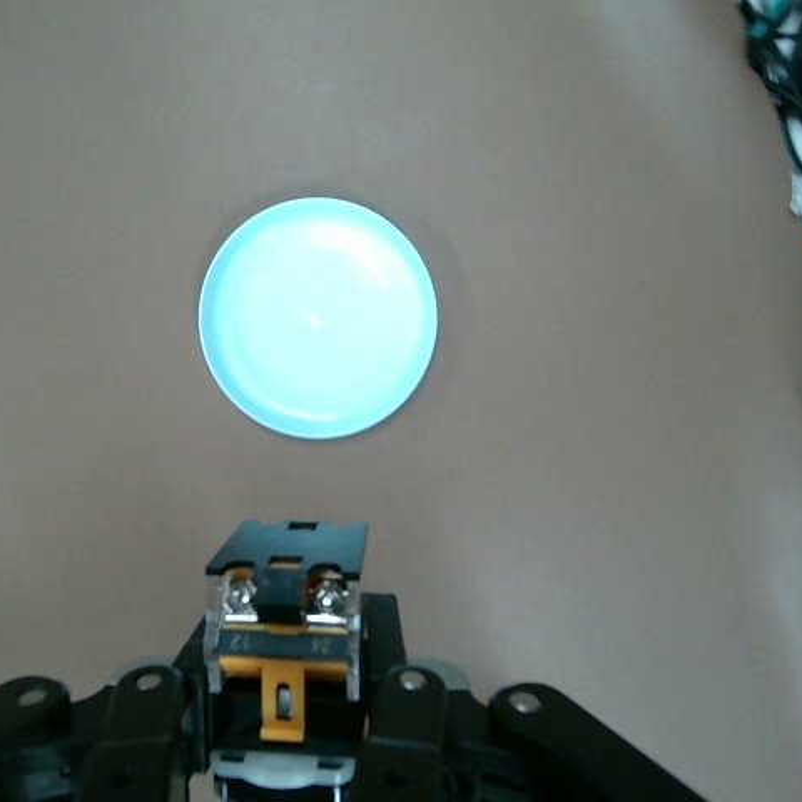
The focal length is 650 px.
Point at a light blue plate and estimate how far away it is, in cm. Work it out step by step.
Location: (316, 296)
Opposite edges: (318, 199), (318, 438)
Size in the image = 438 - 199 = 239 px
Physical size ~ 18.8 cm
Distance = focal length * physical size / size in the image = 650 * 18.8 / 239 = 51.1 cm
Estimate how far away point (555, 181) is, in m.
0.508
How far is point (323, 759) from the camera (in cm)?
11.8
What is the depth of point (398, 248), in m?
0.506
